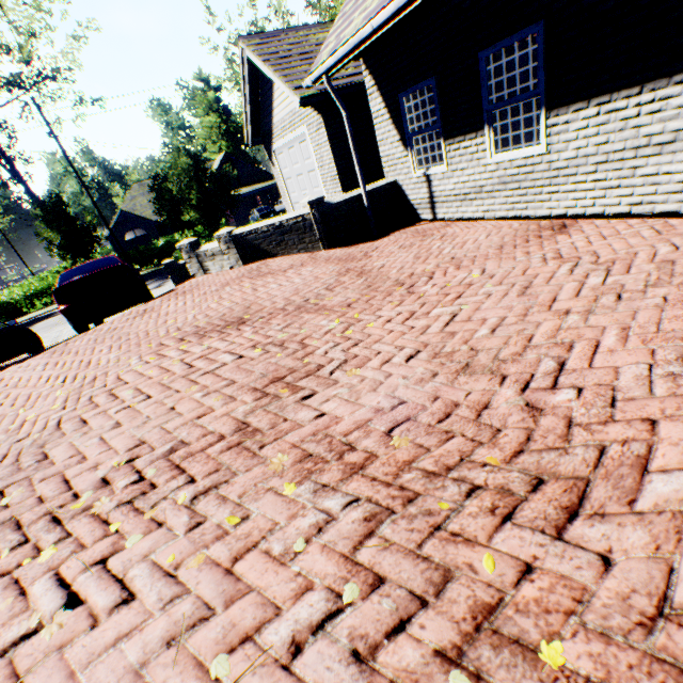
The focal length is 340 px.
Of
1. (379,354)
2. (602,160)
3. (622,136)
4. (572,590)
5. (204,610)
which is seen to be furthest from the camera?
(602,160)

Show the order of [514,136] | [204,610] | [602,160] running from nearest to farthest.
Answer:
[204,610], [602,160], [514,136]

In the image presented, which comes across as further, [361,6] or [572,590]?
[361,6]

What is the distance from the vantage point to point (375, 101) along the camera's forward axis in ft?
25.2

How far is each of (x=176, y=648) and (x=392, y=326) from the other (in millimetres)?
3038

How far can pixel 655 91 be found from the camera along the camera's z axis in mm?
3947

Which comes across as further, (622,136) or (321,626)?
(622,136)

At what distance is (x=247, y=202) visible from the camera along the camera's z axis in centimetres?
4134

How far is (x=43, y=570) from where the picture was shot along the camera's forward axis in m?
2.07

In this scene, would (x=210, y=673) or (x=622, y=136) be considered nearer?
(x=210, y=673)

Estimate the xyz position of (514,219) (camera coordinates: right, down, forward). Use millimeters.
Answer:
(3235, -2280, 6371)

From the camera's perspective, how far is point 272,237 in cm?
793

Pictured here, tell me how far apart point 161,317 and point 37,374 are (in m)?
2.03

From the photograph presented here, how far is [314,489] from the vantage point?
212cm

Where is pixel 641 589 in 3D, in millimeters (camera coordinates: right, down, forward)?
(1173, 969, 1334)

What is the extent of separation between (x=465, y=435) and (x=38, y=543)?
2.90 meters

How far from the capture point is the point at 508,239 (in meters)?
5.36

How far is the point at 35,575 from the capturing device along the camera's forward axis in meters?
2.05

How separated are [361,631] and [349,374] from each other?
6.31 ft

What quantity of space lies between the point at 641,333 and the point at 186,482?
358 centimetres

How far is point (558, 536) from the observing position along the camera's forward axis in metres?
1.57

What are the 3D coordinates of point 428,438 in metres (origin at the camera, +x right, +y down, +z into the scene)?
(0.58, 0.64, 2.26)

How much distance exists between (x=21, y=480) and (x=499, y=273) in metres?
5.32
